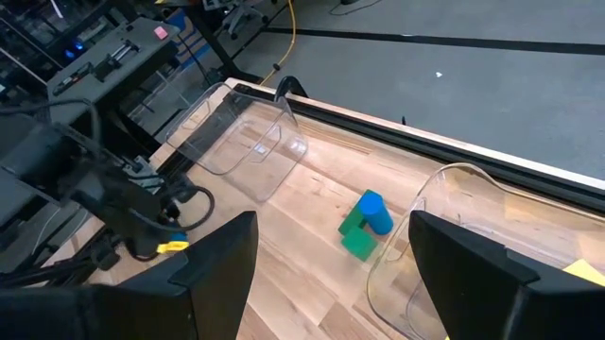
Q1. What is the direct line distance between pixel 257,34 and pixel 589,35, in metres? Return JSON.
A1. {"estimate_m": 2.67}

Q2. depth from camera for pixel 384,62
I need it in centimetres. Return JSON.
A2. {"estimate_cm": 204}

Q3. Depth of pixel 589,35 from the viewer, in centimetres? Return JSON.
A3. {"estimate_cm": 147}

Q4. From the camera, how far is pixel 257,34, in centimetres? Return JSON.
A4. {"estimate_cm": 320}

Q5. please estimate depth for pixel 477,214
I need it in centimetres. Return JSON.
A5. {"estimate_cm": 38}

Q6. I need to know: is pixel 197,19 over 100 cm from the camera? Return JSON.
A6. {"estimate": true}

